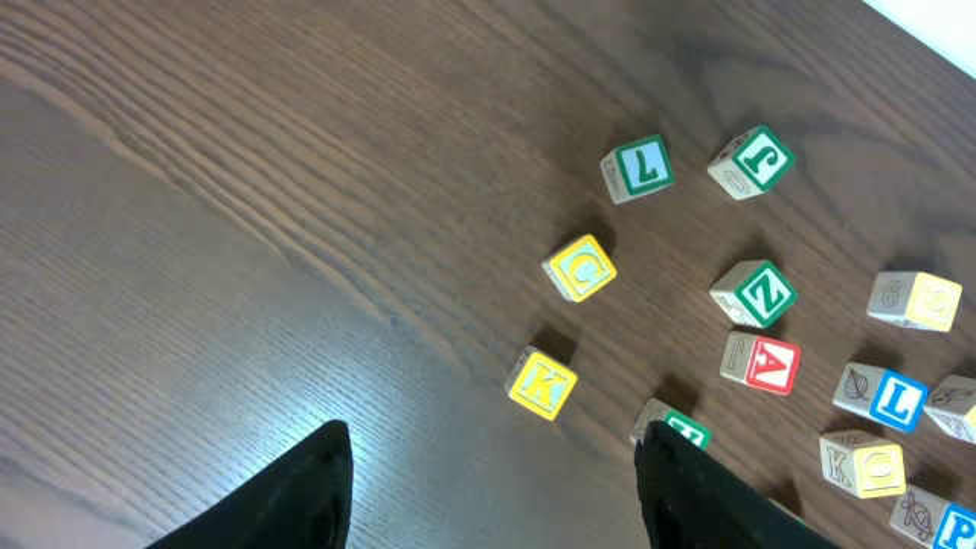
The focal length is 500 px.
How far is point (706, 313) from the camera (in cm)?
31.7
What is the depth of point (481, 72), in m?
0.31
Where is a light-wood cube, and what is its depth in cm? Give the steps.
Position in the image: (917, 298)
Edges: (907, 326), (922, 273)
Size in pixels = √((922 − 907)² + (326 − 273)²) = 55 px
Physical size ≈ 3.3 cm
Depth = focal length × physical size / size in pixels = 500 × 3.3 / 55 = 30.0 cm
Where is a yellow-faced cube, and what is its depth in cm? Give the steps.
Position in the image: (581, 269)
Edges: (557, 285), (604, 252)
Size in pixels = √((604 − 557)² + (285 − 252)²) = 57 px
Physical size ≈ 3.3 cm
Depth = focal length × physical size / size in pixels = 500 × 3.3 / 57 = 28.9 cm
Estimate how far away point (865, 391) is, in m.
0.30
